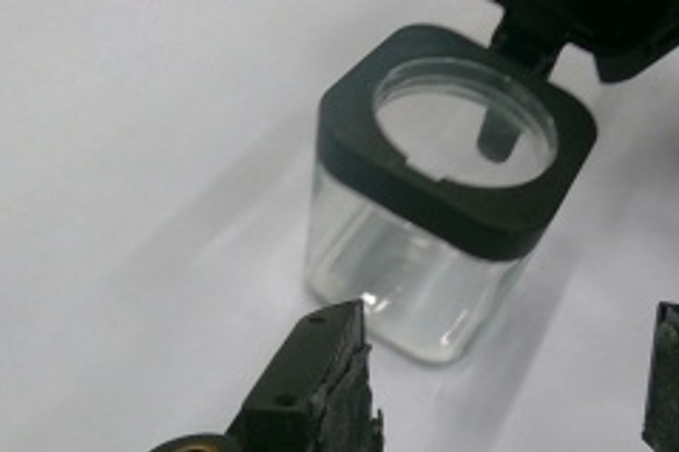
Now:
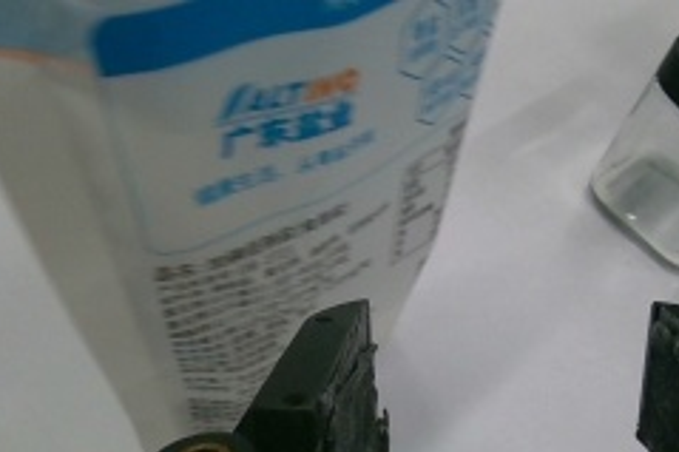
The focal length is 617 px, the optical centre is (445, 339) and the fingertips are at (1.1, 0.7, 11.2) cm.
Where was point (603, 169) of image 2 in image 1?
[317, 254]
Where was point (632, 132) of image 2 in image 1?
[325, 219]
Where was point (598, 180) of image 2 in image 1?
[315, 268]
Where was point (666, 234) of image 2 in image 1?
[418, 318]
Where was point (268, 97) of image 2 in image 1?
out of view
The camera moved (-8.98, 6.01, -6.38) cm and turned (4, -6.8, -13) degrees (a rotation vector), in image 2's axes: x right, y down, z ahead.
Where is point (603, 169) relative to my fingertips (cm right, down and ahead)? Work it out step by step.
Same point in image 1: (317, 254)
Lens distortion: small
Without the rotation = (317, 254) rotated by (-4, 6.8, 13) degrees = (409, 280)
Parallax in x = 409 - 603 = -194 px
Pixels from centre = 409 - 445 = -36 px
Depth = (focal length * move right - pixels from centre * move ahead) / parallax = (617 * (-8.98) - (-36) * (-6.38)) / (-194) = (-5540.66 - 229.68) / (-194) = -5770.34 / (-194) = 29.7 cm
Right of the camera = (x - centre x) * depth / focal length = (603 - 445) * 29.7 / 617 = 7.6 cm
Down from the camera = (y - centre y) * depth / focal length = (169 - 339) * 29.7 / 617 = -8.2 cm
From the fingertips = (right, down, depth) - fingertips = (7.6, -8.2, 29.7) - (1.1, 0.7, 11.2) = (6.5, -8.9, 18.5) cm
Is that point where the fingertips would close? no
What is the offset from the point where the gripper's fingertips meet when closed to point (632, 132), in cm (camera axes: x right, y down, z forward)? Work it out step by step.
Same point in image 1: (325, 219)
Lens distortion: small
Without the rotation = (325, 219) rotated by (-4, 6.8, 13) degrees = (424, 249)
Parallax in x = 424 - 632 = -208 px
Pixels from centre = 424 - 445 = -21 px
Depth = (focal length * move right - pixels from centre * move ahead) / parallax = (617 * (-8.98) - (-21) * (-6.38)) / (-208) = (-5540.66 - 133.98) / (-208) = -5674.64 / (-208) = 27.3 cm
Right of the camera = (x - centre x) * depth / focal length = (632 - 445) * 27.3 / 617 = 8.3 cm
Down from the camera = (y - centre y) * depth / focal length = (132 - 339) * 27.3 / 617 = -9.2 cm
From the fingertips = (right, down, depth) - fingertips = (8.3, -9.2, 27.3) - (1.1, 0.7, 11.2) = (7.2, -9.9, 16.1) cm
Is that point where the fingertips would close? no
